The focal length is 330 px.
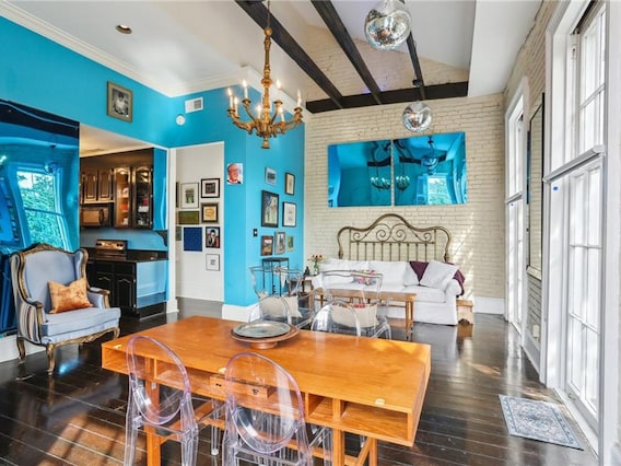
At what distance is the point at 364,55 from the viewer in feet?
22.1

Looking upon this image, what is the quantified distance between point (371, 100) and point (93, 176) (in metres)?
5.51

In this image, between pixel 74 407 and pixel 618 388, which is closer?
pixel 618 388

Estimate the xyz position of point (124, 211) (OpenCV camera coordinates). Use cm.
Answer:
(-331, -38, 583)

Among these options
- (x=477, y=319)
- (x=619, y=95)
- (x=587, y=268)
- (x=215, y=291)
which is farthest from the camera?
(x=215, y=291)

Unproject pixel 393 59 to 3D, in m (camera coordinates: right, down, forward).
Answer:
(1.61, -3.39, 6.48)

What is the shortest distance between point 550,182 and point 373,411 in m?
2.70

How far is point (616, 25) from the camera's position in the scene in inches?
69.5

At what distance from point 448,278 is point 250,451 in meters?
4.37

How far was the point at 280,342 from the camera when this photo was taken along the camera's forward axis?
6.34 feet

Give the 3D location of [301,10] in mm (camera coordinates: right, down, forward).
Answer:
(-184, -4342, 6450)

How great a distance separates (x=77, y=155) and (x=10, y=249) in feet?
4.52

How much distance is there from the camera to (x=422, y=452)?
6.80ft

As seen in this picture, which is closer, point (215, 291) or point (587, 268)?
point (587, 268)

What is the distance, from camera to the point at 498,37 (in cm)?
393

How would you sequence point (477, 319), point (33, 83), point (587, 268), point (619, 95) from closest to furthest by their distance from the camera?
point (619, 95) < point (587, 268) < point (33, 83) < point (477, 319)

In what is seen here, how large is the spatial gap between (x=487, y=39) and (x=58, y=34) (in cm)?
513

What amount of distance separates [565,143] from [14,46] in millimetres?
5590

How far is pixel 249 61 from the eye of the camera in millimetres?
5158

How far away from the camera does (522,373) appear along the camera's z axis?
3.21 meters

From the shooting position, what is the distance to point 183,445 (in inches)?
63.3

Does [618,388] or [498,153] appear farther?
[498,153]

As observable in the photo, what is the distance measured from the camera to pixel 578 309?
8.70ft
